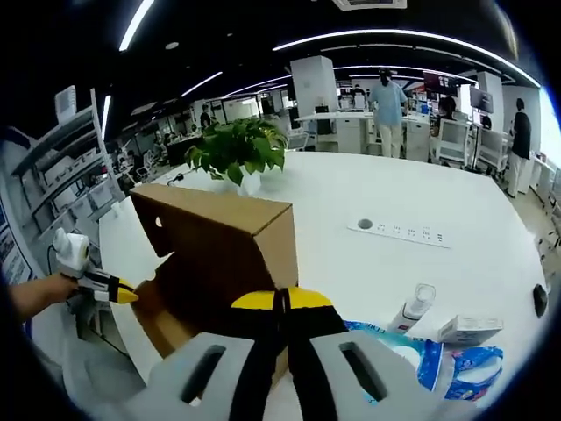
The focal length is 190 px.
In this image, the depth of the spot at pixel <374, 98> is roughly one hundred ninety-nine centimetres.
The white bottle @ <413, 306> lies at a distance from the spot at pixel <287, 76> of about six hundred forty-six centimetres.
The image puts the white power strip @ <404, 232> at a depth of thirty-eight centimetres.
